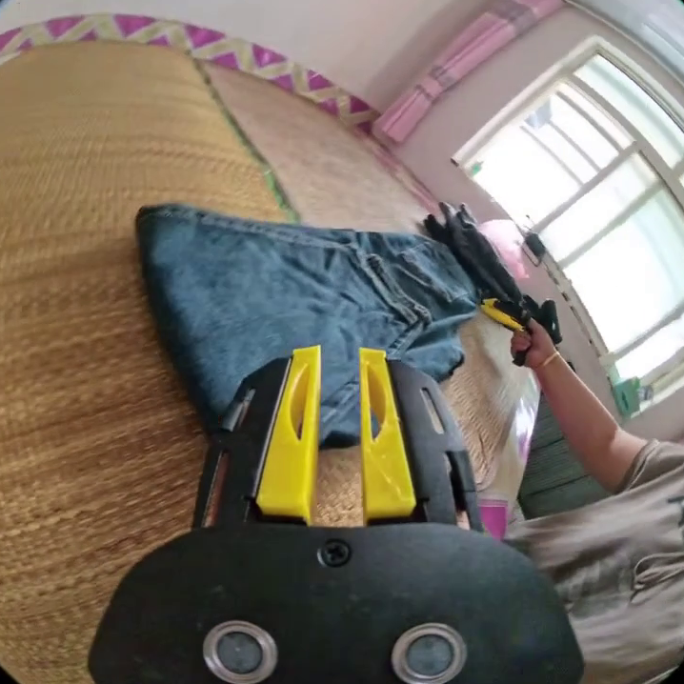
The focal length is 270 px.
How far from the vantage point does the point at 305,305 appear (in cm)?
32.0

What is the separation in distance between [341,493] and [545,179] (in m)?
2.357

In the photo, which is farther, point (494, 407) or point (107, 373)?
point (494, 407)

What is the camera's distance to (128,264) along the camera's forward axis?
218 mm

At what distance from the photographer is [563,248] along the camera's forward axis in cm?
148.7

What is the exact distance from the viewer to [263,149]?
0.543m

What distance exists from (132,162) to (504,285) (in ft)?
3.688

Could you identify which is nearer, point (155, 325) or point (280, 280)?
point (155, 325)

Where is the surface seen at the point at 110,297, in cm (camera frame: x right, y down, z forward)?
(-21.5, -4.2, 19.3)

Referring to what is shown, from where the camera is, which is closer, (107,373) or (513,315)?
(107,373)

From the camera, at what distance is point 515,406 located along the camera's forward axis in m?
0.678

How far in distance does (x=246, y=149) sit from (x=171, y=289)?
47.2cm

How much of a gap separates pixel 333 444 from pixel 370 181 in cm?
100.1

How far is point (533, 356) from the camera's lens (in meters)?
0.539

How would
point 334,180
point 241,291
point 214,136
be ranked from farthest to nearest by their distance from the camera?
point 334,180 > point 214,136 > point 241,291

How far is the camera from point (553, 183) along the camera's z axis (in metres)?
1.408

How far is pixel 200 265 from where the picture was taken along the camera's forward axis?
249mm

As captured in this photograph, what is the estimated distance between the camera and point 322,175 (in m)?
0.660

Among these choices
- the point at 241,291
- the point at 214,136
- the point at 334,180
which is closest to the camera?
the point at 241,291

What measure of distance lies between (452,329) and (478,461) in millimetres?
284

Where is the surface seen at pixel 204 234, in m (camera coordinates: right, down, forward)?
(-0.155, -0.121, 0.267)

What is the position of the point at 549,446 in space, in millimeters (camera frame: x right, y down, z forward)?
(1534, 764, 1545)

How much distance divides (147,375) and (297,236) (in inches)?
11.15
